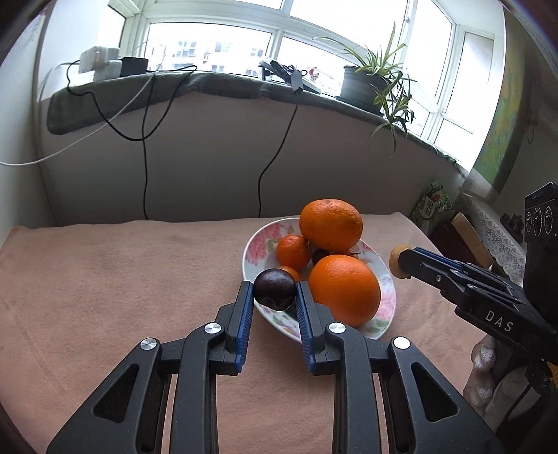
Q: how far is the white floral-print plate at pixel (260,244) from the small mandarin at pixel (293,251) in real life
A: 3.8 centimeters.
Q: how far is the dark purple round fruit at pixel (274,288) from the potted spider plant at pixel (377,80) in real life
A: 51.7 centimeters.
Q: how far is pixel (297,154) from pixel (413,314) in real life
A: 36.5 centimeters.
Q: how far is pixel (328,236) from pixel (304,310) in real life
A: 13.5 centimeters.
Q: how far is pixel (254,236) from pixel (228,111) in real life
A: 23.8 centimeters.
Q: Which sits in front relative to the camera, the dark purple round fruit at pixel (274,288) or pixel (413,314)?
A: The dark purple round fruit at pixel (274,288).
